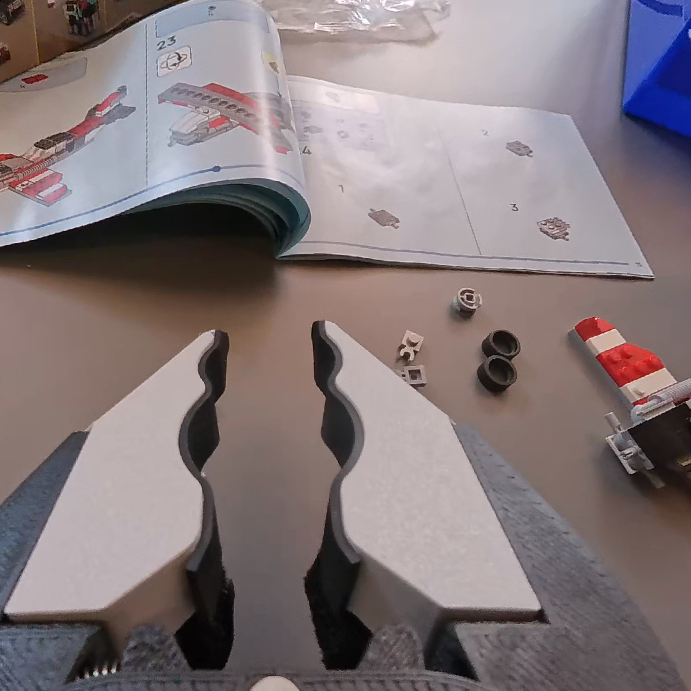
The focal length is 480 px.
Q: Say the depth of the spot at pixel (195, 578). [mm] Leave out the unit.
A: 66
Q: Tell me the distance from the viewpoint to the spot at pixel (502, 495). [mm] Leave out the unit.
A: 83
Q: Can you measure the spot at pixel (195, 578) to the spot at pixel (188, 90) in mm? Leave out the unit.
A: 200
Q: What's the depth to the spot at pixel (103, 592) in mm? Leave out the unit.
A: 59
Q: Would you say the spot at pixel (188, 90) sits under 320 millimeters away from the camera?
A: Yes.
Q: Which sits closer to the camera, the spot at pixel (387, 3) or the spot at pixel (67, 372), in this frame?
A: spot at pixel (67, 372)
